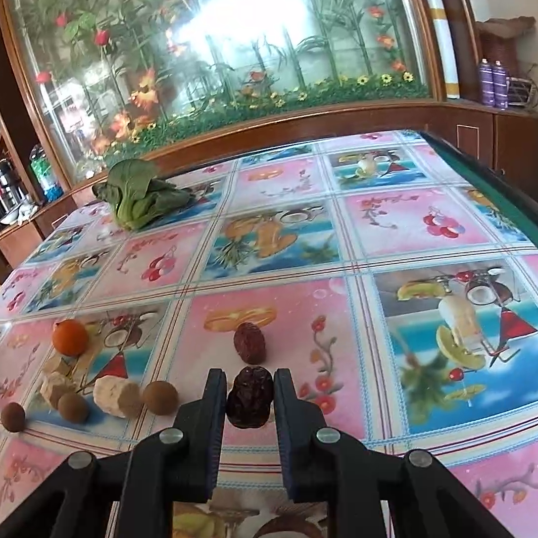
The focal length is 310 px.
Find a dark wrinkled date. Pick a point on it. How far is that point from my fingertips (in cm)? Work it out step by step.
Where the fingertips would meet: at (251, 382), depth ≈ 12.9 cm
Dark wrinkled date: at (251, 398), depth ≈ 11.0 cm
Ahead = object depth − fingertip depth = 11.0 − 12.9 = -1.9 cm
Right of the fingertips ≈ 0.0 cm
Down from the fingertips ≈ 0.1 cm
Straight-line distance = √(ahead² + right² + down²) = √((-1.9)² + 0.0² + 0.1²) = 1.9 cm
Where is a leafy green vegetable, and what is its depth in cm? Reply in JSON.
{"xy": [138, 197], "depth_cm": 39.4}
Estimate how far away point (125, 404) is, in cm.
16.7
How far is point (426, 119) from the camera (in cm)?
94.1
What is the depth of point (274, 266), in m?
0.259
